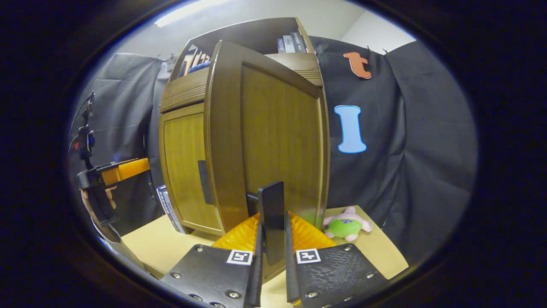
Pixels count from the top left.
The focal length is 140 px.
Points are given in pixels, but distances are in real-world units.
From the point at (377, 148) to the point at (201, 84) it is 37.3 in.
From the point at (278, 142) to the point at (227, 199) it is 4.8 in.
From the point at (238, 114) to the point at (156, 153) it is 32.2 in.
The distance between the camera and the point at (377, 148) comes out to 26.4 in.
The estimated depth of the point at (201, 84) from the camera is 12.8 in.
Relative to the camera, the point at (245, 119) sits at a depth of 6.4 in.
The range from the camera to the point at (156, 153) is 24.0 in.
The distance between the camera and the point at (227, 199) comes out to 5.8 in.
